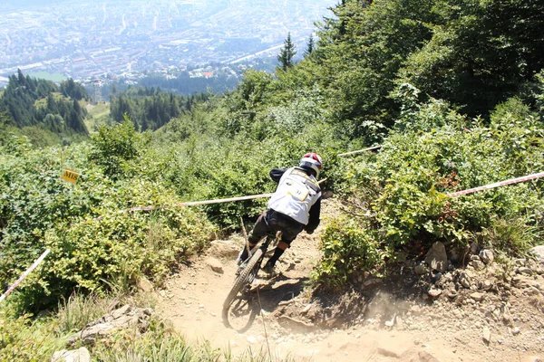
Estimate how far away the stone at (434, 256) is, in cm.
424.6
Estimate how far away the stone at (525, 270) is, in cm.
385.5
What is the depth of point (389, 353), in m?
3.523
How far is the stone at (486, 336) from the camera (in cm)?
349.1
